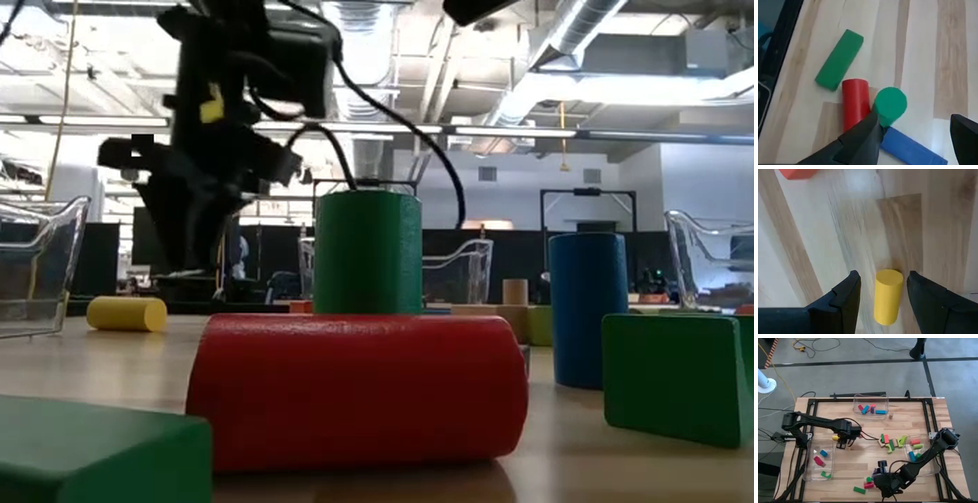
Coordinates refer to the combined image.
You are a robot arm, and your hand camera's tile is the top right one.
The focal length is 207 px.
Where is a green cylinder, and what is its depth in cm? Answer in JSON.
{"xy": [890, 103], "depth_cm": 18.4}
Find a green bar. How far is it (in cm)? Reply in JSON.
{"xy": [839, 59], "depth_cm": 23.7}
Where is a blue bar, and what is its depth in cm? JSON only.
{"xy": [912, 153], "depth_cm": 21.7}
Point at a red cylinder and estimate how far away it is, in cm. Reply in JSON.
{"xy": [855, 100], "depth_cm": 21.2}
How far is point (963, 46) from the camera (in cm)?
29.4
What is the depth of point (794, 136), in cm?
21.4
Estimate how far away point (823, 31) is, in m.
0.26
